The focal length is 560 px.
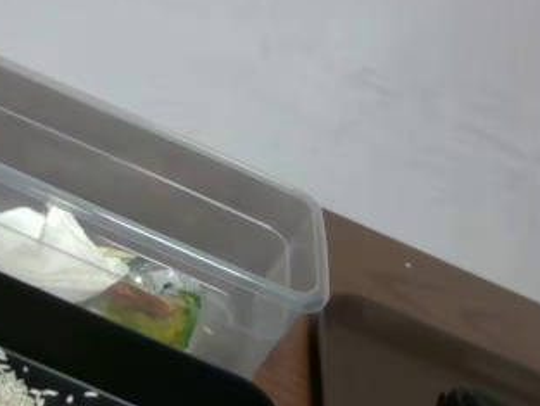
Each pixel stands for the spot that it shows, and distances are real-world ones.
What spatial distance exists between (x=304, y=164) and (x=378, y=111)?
0.301 ft

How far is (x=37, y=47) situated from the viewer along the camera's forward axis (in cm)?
57.2

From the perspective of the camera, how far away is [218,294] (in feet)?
0.97

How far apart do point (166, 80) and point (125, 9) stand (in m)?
0.08

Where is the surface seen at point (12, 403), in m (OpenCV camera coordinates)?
(-0.127, 0.099, 0.257)

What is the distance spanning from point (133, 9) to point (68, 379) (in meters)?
0.40

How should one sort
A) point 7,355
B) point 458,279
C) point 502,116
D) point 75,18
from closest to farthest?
point 7,355 < point 75,18 < point 502,116 < point 458,279

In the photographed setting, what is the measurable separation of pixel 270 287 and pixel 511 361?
0.32 m

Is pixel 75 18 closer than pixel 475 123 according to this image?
Yes

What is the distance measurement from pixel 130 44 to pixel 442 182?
0.36 m

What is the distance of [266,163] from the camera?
24.42 inches

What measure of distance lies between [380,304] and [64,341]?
11.44 inches

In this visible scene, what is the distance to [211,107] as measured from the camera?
59.6 cm

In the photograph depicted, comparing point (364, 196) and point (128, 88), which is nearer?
point (128, 88)

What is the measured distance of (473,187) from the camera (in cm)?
63.0

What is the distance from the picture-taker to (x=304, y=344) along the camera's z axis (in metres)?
0.41

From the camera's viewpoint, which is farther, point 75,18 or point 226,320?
point 75,18

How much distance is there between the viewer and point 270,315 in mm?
295

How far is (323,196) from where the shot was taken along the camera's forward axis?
2.089 feet

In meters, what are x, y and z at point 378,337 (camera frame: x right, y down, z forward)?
(0.084, 0.108, 0.466)

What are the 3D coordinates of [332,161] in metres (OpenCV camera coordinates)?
(0.063, -0.044, 0.619)

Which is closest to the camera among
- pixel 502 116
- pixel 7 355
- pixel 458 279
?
pixel 7 355

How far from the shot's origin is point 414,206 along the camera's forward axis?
2.100ft
